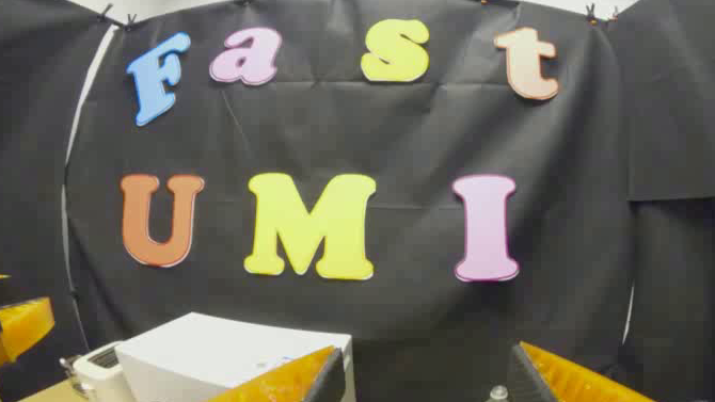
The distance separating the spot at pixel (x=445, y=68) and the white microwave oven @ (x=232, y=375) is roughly 98.8 cm.
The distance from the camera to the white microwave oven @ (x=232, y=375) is 46.4 cm.
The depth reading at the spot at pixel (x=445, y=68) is 90.5 cm.
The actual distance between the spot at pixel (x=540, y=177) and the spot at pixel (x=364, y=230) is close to 49.6 cm.
